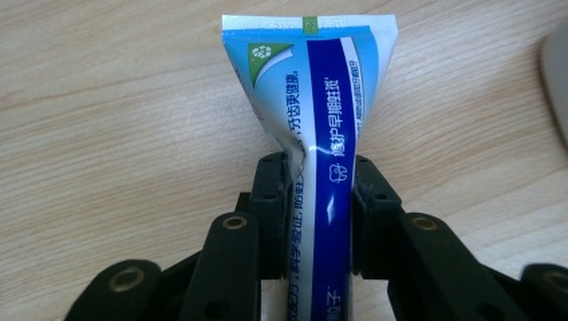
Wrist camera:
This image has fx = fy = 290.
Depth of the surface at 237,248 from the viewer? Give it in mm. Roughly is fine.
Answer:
61 millimetres.
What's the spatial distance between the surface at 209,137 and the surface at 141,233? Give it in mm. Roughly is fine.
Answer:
51 millimetres.
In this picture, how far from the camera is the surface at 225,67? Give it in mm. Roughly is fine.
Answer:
132 millimetres.
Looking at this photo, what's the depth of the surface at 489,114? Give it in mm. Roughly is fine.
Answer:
121 millimetres.
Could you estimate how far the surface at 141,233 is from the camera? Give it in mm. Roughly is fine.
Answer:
126 millimetres.
